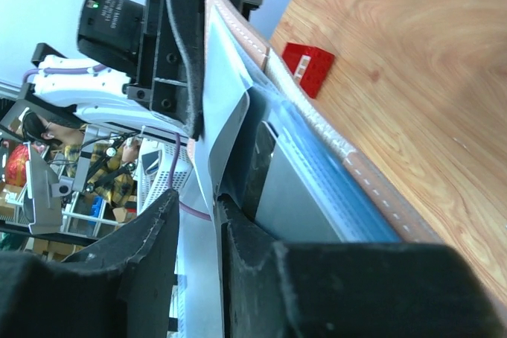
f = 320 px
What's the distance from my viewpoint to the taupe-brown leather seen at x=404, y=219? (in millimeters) 62 mm
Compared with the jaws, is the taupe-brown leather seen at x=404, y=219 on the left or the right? right
